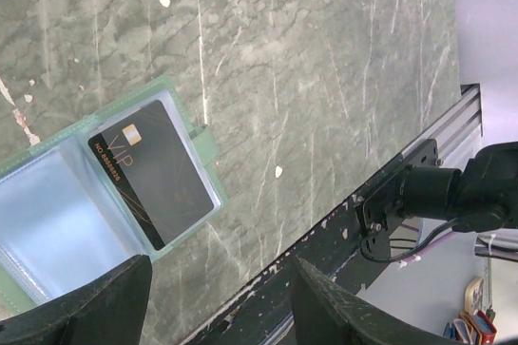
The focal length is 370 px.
[request] how much further does the gripper need to advance to be level with the black VIP card at 144,160
[reply] 3.9 inches.
[request] sideways move needed to align with the black VIP card at 144,160?
[reply] Left 2.3 inches.
